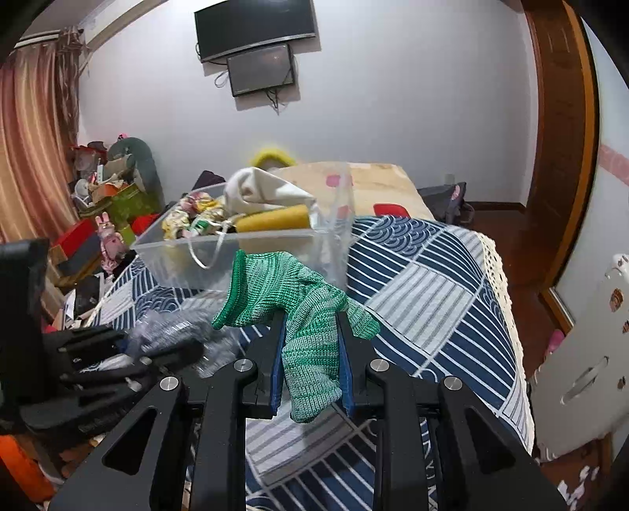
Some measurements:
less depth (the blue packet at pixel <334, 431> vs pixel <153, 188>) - Not visible
